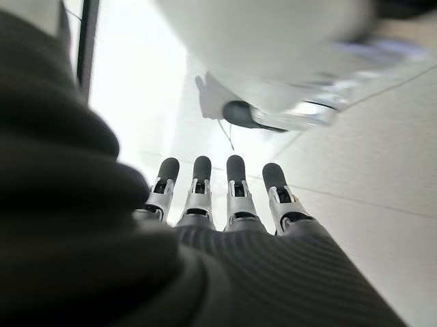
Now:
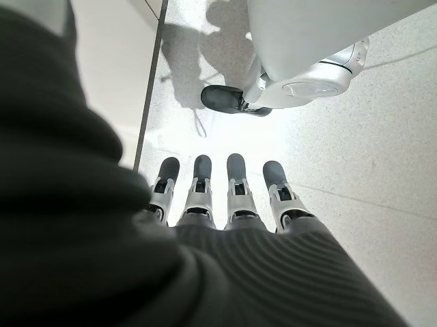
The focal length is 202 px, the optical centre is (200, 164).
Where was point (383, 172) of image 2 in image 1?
[298, 153]
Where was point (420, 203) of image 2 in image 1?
[343, 183]
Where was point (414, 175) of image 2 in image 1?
[331, 154]
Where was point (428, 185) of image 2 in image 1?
[348, 163]
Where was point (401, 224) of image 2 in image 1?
[326, 206]
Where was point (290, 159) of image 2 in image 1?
[209, 148]
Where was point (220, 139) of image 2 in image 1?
[144, 134]
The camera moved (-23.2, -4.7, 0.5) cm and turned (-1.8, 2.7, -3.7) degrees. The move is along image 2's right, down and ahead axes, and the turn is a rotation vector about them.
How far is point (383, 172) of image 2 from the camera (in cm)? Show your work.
Same point in image 1: (298, 153)
Lens distortion: small
Corrected for the turn = (298, 153) rotated by (1.8, -2.7, 3.7) degrees = (287, 153)
Shift in x = 287 - 383 = -96 px
Pixels from centre = 287 - 200 = 87 px
Depth = (focal length * move right - pixels from centre * move ahead) / shift = (202 * (-23.2) - 87 * 0.5) / (-96) = (-4686.4 - 43.5) / (-96) = -4729.9 / (-96) = 49.3 cm
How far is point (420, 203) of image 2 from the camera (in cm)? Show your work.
Same point in image 1: (343, 183)
Lens distortion: too large to triangulate
Depth: about 48.3 cm
